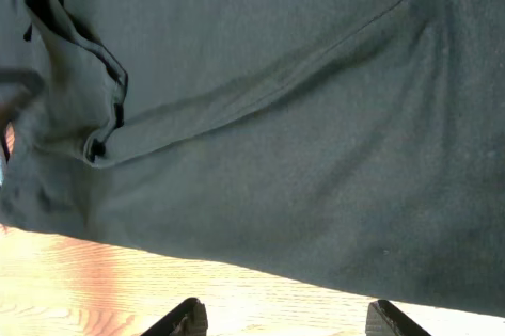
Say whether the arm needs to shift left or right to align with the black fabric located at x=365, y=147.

Right

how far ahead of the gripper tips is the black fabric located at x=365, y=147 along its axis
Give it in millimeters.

About 91 millimeters

